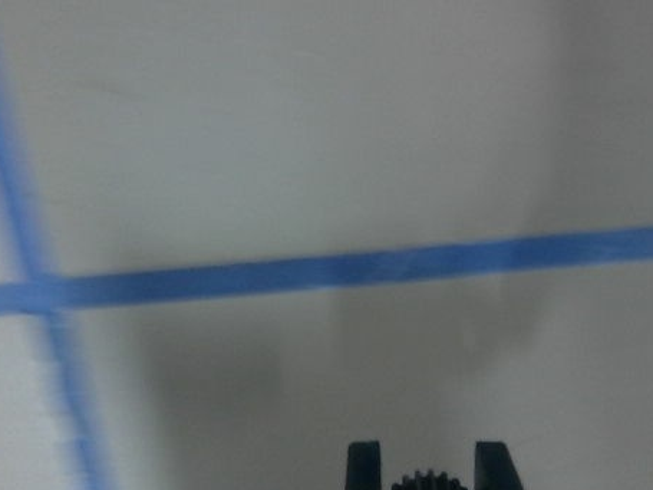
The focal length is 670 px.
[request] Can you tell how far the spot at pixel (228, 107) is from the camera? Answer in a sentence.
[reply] The spot at pixel (228, 107) has a depth from the camera of 18.6 cm.
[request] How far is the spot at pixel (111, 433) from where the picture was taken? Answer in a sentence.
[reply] The distance from the camera to the spot at pixel (111, 433) is 21.0 cm.
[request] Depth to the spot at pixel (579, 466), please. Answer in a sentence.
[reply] From where the picture was taken, the spot at pixel (579, 466) is about 20.5 cm away.
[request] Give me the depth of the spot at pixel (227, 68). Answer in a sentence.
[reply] The spot at pixel (227, 68) sits 18.4 cm from the camera.
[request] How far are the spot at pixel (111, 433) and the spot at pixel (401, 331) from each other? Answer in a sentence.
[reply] Between the spot at pixel (111, 433) and the spot at pixel (401, 331), the distance is 9.5 cm.
